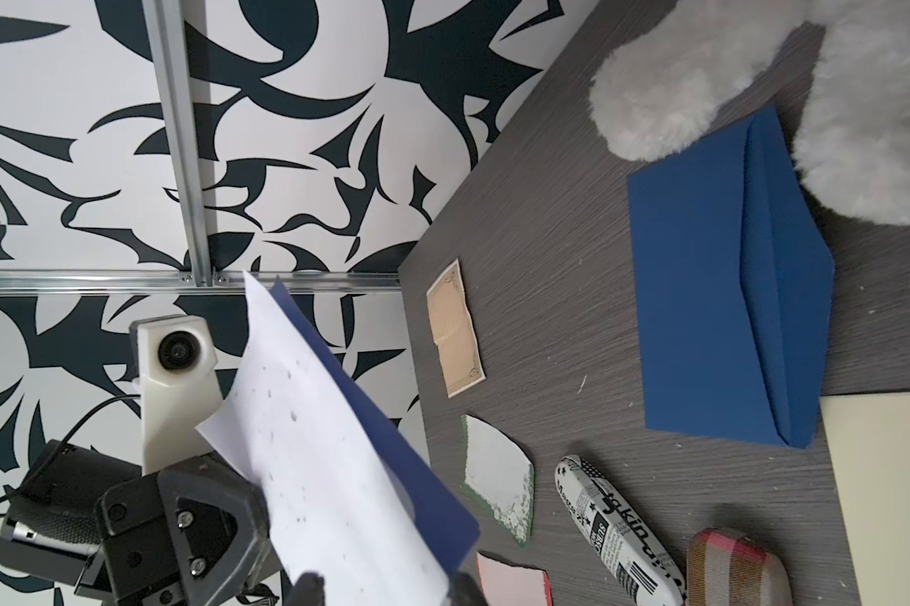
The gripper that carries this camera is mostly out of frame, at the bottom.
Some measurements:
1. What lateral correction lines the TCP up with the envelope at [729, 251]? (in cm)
25.1 centimeters to the right
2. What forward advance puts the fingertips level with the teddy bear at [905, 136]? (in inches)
approx. 5.9 inches
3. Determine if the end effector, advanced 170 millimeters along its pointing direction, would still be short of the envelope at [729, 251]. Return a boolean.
true
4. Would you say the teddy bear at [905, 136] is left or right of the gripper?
right
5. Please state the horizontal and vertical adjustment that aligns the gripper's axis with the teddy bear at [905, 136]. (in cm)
22.3 centimeters to the right, then 7.7 centimeters up
